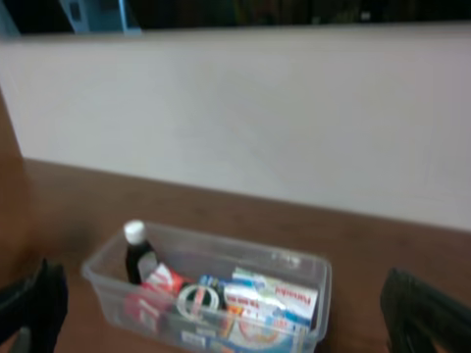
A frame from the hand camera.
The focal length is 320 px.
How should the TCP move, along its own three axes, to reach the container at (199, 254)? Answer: left by 4.0cm, down by 24.9cm, forward by 33.1cm
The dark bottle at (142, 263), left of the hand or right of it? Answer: left
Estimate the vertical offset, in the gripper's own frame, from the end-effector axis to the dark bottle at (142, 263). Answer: down by 25.6cm
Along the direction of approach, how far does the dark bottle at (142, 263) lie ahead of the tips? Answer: about 31.8cm
